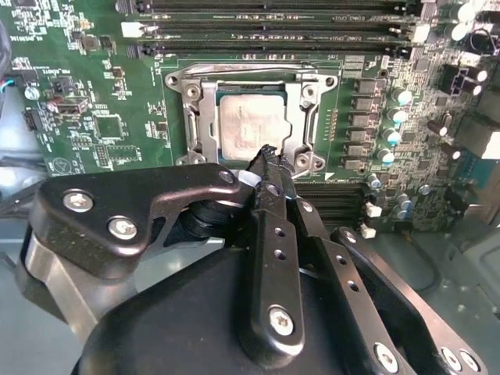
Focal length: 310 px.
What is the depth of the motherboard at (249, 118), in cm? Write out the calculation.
Actual size: about 28.5 cm
Edges: (25, 118), (491, 118)
Size in pixels = 491 - 25 = 466 px
Distance from the camera = focal length * actual size / size in pixels = 310 * 28.5 / 466 = 19.0 cm
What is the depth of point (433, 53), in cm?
17.8
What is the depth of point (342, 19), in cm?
16.7
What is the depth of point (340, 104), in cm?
19.4
